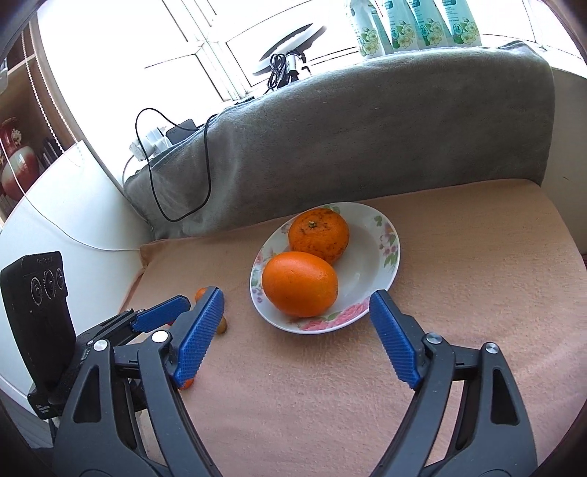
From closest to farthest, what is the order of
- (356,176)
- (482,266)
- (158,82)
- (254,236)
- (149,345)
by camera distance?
(149,345)
(482,266)
(356,176)
(254,236)
(158,82)

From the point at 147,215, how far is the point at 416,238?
1.896 feet

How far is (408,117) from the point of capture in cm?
20.1

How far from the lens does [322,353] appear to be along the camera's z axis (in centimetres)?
19.8

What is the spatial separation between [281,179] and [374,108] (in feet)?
0.491

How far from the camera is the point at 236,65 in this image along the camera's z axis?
0.845 meters

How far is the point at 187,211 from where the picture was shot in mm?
404

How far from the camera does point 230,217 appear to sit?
36.2cm

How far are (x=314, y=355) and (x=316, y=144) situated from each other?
232 mm

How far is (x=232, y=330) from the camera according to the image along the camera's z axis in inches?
10.46

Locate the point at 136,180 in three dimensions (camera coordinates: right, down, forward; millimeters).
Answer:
(-360, -117, 412)

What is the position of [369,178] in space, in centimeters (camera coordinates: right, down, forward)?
(9.7, -6.9, 27.6)

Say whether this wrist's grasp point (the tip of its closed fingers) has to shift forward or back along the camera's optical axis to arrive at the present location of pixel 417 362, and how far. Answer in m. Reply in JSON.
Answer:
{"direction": "back", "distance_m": 0.068}

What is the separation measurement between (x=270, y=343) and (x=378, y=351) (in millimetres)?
118

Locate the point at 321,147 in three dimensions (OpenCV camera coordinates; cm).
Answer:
(3.2, -10.0, 25.5)

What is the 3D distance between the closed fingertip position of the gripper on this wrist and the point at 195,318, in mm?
62

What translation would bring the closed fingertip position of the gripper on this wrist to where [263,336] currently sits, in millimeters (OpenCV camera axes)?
(-37, 85, 112)

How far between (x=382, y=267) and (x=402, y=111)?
0.169 metres

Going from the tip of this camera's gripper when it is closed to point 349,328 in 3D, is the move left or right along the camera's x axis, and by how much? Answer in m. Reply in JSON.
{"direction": "right", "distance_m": 0.053}

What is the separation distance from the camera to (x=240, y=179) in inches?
11.85

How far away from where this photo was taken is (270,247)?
0.307m

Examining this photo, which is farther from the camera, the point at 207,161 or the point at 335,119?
the point at 207,161

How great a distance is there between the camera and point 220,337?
0.265 meters

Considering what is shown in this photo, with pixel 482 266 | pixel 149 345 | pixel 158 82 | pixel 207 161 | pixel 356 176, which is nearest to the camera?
pixel 149 345

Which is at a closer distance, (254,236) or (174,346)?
(174,346)

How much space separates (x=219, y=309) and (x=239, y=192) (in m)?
0.235

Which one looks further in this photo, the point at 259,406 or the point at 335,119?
the point at 335,119
